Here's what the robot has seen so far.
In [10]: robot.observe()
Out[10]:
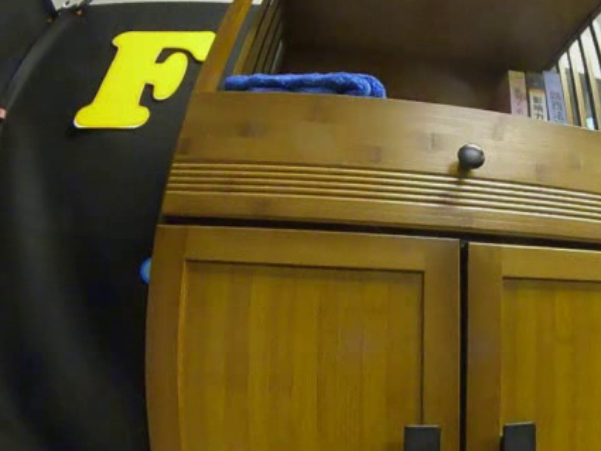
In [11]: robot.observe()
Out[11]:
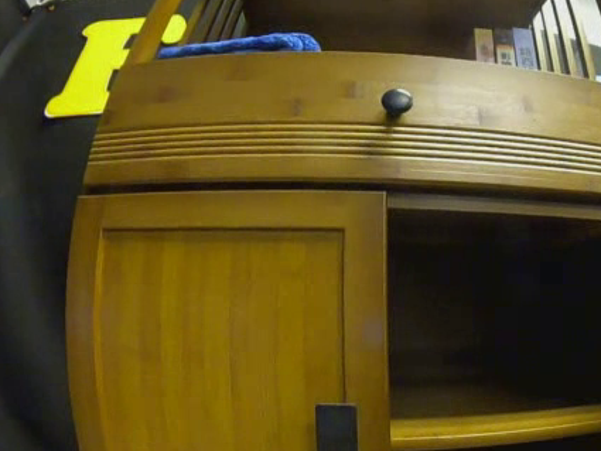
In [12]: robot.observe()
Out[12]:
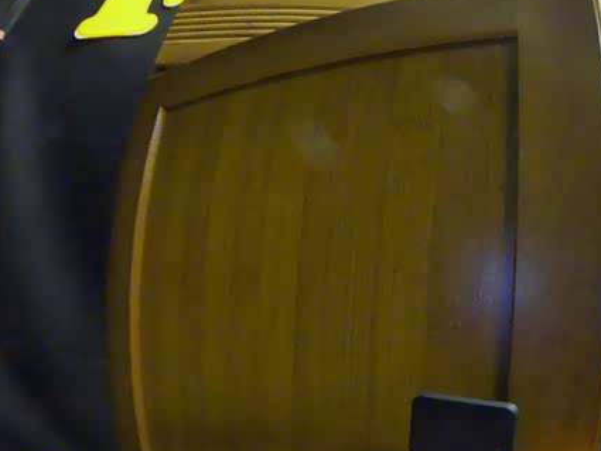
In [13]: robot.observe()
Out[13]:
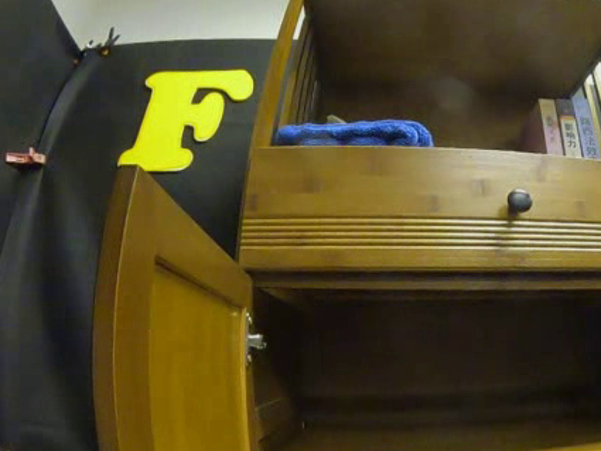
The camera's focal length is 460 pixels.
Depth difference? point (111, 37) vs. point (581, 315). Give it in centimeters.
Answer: 48.5
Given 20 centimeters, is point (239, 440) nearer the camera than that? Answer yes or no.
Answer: No.
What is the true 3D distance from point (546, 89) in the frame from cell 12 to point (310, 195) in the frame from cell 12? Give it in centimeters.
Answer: 10.5
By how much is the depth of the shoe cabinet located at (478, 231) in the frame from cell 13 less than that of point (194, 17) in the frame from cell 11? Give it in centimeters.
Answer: 18.6
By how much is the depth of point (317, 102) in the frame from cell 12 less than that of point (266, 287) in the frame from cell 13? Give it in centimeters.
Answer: 26.2
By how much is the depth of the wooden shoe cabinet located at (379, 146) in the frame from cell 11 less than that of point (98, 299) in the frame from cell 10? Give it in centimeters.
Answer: 47.5
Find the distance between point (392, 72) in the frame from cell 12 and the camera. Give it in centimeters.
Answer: 17.8
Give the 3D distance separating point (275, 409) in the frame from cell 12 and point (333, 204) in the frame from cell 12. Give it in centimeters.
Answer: 10.3
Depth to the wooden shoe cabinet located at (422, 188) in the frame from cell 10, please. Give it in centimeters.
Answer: 40.8
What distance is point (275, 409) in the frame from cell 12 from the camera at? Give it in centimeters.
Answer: 18.4
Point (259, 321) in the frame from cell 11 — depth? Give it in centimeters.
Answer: 35.1
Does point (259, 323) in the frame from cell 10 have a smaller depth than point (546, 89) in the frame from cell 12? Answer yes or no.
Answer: No.
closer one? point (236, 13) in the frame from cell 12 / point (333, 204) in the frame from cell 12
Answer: point (333, 204) in the frame from cell 12
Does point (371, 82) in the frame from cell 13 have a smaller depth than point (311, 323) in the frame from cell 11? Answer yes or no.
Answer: No.
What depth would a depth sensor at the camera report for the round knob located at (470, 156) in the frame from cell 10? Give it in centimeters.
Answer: 39.7
